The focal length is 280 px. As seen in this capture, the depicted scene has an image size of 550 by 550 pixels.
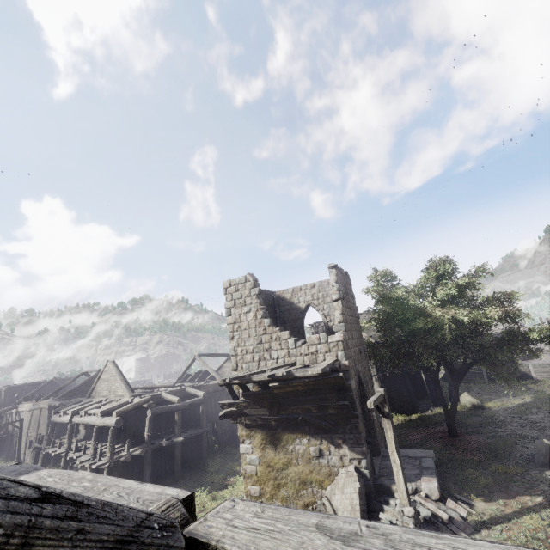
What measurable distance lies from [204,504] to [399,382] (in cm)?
1803

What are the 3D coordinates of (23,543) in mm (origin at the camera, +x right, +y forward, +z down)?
(-809, 885, 864)

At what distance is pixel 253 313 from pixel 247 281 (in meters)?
1.75

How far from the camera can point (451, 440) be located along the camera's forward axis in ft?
54.5

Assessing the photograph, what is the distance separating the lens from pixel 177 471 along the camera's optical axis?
1945 centimetres

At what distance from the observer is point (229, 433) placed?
26297mm

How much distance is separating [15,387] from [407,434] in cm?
5276

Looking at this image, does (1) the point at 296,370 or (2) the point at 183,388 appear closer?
(1) the point at 296,370

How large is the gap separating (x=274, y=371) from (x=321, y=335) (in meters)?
2.75

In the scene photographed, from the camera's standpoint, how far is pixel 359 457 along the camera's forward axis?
1107cm

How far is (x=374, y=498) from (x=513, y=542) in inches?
162

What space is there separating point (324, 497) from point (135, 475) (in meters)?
15.2

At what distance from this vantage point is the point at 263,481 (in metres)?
12.6

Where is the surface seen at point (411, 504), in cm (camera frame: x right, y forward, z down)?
(448, 904, 753)

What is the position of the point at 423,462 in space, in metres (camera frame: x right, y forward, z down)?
(6.48, 12.02, 8.20)

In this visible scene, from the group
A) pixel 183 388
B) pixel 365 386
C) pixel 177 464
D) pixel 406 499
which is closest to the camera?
pixel 406 499

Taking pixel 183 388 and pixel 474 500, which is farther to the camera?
pixel 183 388

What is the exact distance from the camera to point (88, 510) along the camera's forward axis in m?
1.11

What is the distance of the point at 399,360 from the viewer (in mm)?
17906

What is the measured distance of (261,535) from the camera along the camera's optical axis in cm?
133

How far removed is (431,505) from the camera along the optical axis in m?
9.66

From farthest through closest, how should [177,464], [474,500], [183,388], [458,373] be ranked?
[183,388]
[177,464]
[458,373]
[474,500]
